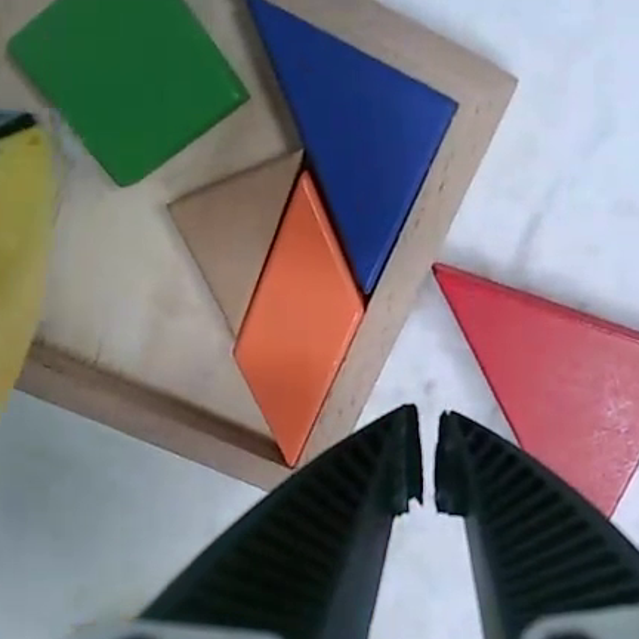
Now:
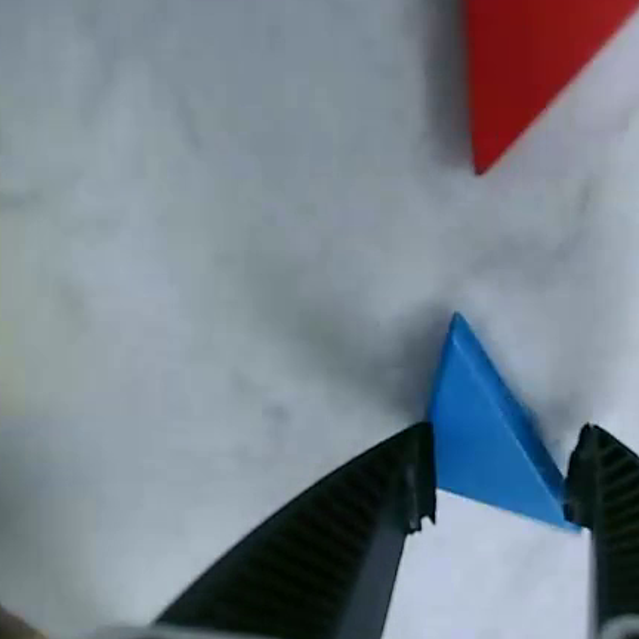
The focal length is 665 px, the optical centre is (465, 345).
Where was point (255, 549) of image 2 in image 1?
on the gripper
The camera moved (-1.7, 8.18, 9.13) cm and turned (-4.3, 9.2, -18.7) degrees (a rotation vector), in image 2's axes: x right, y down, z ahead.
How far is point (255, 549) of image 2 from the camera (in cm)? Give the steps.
Same point in image 1: it moves with the camera, so can't triangulate
Depth ≈ 9.6 cm
